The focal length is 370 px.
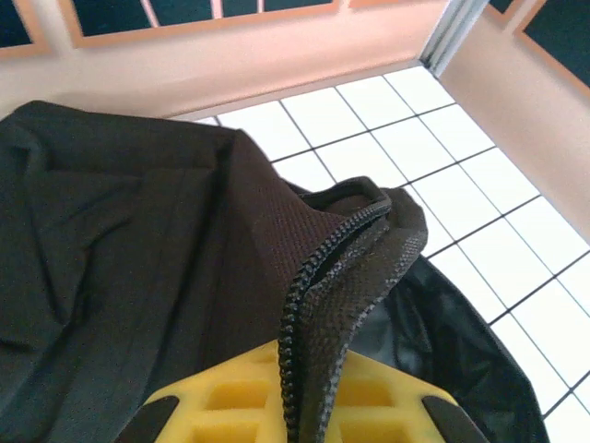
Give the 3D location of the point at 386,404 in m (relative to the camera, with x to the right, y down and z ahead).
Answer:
(0.017, 0.034, 0.067)

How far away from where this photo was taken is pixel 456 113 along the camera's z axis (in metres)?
0.602

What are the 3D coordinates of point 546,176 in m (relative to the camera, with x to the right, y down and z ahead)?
(0.416, -0.077, 0.594)

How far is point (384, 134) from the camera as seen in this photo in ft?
1.779

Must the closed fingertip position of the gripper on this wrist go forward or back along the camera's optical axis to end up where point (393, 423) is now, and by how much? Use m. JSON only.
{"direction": "back", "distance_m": 0.035}

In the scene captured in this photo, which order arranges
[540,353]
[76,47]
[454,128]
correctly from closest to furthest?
[76,47], [540,353], [454,128]

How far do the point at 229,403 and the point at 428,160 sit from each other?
0.524m

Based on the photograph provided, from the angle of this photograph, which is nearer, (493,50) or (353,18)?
(353,18)

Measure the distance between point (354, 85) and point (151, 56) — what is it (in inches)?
12.35

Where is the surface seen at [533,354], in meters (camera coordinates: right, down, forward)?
(0.275, 0.150, 0.413)

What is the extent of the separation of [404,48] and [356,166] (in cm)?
29.8

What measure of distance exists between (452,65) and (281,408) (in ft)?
2.494

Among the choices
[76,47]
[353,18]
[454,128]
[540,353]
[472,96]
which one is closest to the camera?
[76,47]

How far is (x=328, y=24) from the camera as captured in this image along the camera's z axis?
50.8 cm

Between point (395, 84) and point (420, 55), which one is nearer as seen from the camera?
point (395, 84)

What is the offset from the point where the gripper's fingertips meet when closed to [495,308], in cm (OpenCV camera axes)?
(24.1, 6.8, 33.9)

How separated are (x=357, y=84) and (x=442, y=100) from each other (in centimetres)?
15.1

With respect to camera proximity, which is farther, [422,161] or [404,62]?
[404,62]

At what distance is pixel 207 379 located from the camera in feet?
0.230

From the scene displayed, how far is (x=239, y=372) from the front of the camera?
0.073 metres

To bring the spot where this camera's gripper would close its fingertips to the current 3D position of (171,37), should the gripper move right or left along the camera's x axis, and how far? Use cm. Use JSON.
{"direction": "left", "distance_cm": 13.7}

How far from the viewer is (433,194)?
0.503 m

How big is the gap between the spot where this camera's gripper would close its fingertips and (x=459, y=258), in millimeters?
420

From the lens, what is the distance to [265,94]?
53.2 cm

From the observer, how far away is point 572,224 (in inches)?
20.85

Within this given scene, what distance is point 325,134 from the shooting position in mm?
518

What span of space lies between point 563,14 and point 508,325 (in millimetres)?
444
